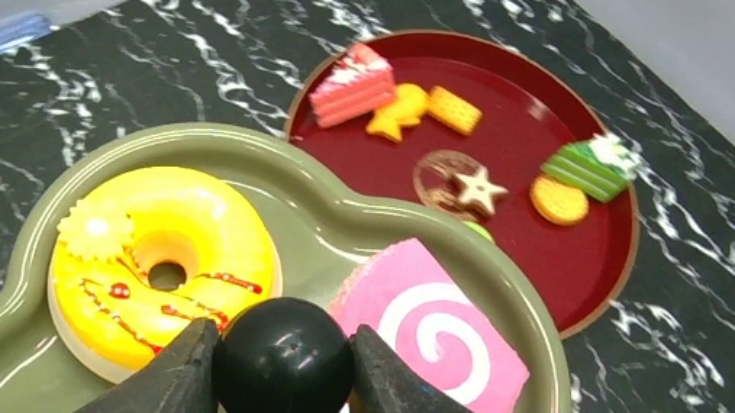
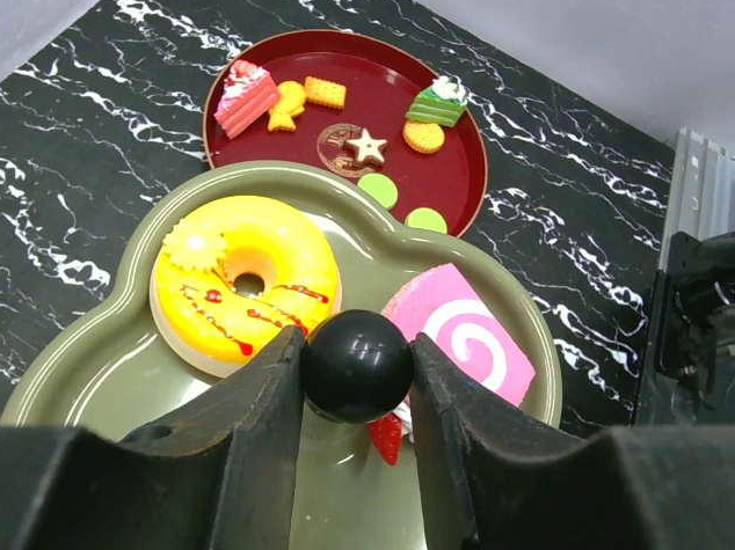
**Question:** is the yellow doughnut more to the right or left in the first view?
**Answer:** left

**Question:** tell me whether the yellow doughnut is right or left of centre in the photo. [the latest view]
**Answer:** left

